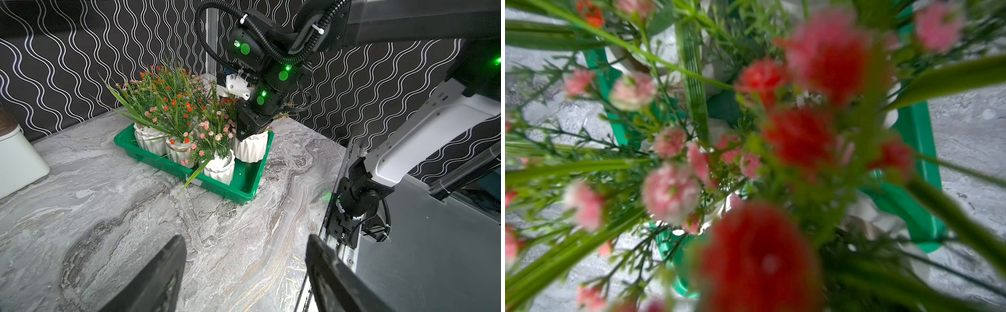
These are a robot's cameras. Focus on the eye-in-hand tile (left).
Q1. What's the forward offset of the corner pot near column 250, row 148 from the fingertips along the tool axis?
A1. 0.309 metres

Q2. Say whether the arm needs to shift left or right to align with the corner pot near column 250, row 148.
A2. Right

